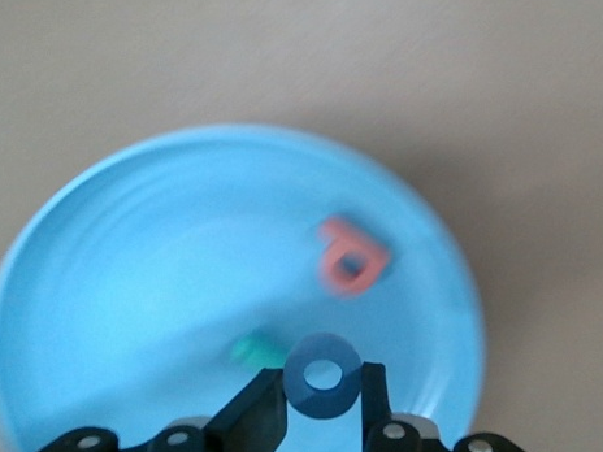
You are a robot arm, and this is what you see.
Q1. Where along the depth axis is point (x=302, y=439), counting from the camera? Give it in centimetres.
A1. approximately 23.5 centimetres

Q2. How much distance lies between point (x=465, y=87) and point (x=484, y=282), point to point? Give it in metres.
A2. approximately 0.088 metres

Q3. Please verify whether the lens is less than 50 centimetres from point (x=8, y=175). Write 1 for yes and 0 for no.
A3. 1

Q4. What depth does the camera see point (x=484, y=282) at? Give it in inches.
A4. approximately 8.9 inches

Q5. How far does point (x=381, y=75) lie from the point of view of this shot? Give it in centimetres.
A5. approximately 20.7 centimetres

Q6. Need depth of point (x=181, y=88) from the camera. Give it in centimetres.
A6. approximately 21.0 centimetres

